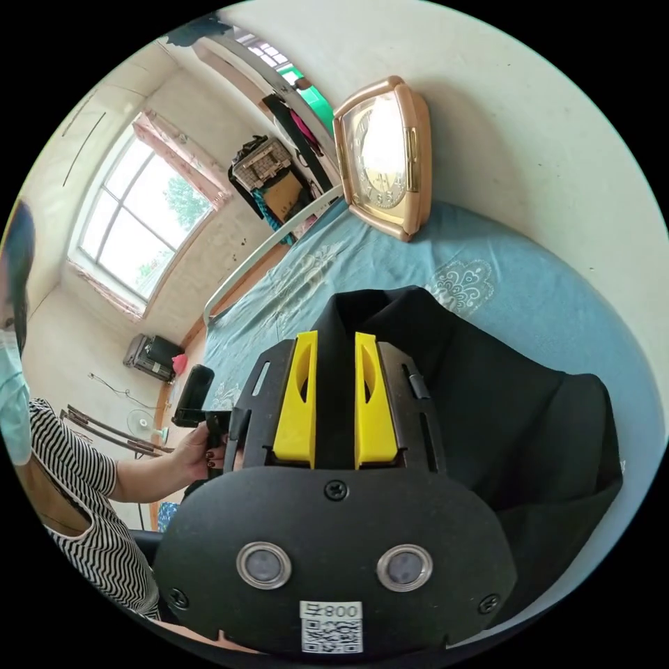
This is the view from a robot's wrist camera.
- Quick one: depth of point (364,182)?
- 0.492 meters, roughly.
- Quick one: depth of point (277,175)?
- 1.505 meters, roughly.
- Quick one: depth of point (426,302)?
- 0.251 meters, roughly.
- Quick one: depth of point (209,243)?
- 2.342 meters, roughly.
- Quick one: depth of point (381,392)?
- 0.080 meters, roughly.
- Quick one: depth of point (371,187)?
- 0.481 meters, roughly.
